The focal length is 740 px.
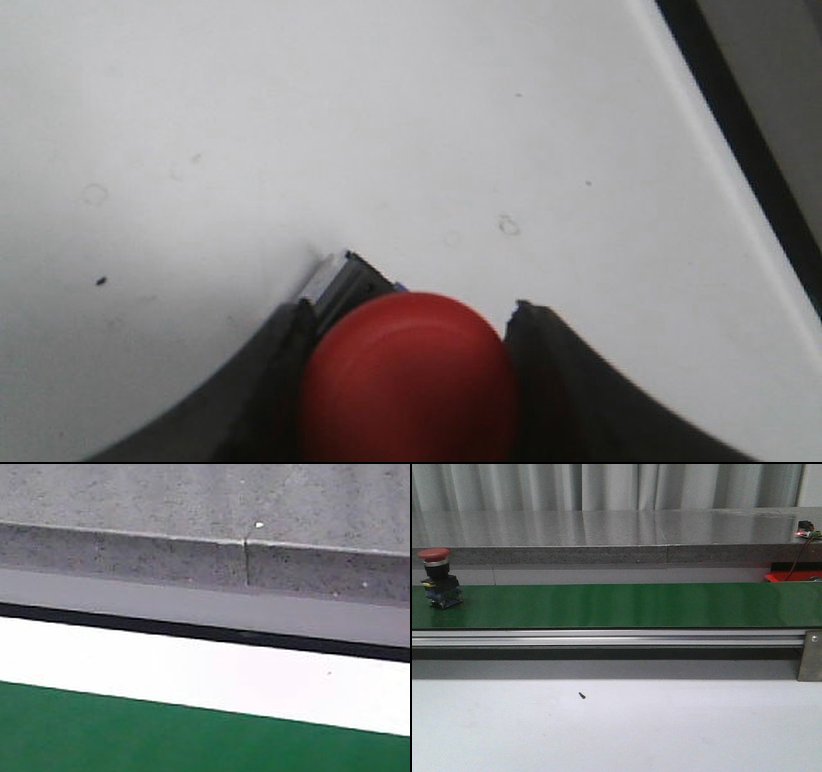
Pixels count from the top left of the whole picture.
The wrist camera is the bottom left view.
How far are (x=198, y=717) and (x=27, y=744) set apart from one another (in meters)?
0.096

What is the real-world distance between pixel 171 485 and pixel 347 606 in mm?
191

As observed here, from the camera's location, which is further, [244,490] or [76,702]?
[244,490]

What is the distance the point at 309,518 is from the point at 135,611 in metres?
0.170

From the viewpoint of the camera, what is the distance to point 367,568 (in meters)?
0.524

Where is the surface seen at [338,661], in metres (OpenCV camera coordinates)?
(0.104, 0.033, 0.574)

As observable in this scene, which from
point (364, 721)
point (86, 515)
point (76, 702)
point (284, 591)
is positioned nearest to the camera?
point (76, 702)

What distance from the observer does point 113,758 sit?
15.78 inches

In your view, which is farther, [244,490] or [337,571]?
[244,490]

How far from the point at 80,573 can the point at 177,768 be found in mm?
266

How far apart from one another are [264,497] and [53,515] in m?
0.170

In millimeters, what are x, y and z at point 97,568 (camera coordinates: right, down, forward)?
(-86, -39, 606)

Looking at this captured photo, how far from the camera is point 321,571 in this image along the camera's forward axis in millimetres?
537

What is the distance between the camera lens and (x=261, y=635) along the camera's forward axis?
605 millimetres

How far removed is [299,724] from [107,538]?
24.9 centimetres

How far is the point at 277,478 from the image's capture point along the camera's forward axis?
644 mm

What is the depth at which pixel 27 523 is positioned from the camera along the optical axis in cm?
60.5

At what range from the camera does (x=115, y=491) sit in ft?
2.121

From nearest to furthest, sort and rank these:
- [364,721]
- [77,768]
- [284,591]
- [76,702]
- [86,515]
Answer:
[77,768], [76,702], [364,721], [284,591], [86,515]

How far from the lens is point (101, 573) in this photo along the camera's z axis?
60.6 centimetres

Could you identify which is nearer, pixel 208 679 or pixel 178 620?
pixel 208 679

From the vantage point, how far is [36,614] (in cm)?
67.3

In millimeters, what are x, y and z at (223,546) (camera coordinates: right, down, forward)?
(14, -53, 552)
